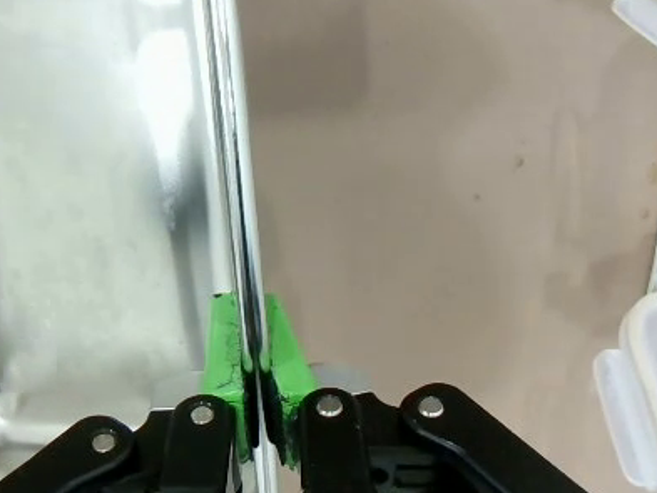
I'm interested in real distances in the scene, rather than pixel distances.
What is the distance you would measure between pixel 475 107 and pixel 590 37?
6.8cm

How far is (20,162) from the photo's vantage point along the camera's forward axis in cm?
26.7

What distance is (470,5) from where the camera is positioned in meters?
0.25

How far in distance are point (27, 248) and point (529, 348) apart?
278 mm

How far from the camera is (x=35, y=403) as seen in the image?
0.33 metres

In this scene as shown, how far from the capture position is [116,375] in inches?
12.76

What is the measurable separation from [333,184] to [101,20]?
0.13 m

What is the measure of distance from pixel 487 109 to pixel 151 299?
19.1cm

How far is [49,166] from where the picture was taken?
26.9 cm

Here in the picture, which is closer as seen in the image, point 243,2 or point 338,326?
point 243,2

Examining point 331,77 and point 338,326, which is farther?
point 338,326

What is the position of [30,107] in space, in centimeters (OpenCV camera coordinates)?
(-13.8, -6.4, 25.5)

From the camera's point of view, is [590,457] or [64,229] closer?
[64,229]

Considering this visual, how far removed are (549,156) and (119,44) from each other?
20.9 centimetres

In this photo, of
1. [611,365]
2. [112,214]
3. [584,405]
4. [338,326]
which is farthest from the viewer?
[584,405]

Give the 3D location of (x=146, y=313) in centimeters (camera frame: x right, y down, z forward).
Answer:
(-9.4, 3.6, 30.7)

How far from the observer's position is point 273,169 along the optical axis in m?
0.28

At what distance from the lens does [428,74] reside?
0.875ft

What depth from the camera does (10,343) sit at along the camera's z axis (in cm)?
31.3

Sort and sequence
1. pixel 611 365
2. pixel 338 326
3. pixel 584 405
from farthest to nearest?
pixel 584 405 → pixel 338 326 → pixel 611 365

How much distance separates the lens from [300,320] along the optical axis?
319 mm

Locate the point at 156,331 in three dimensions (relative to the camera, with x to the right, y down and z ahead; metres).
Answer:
(-0.090, 0.046, 0.312)

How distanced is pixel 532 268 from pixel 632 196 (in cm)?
6.7
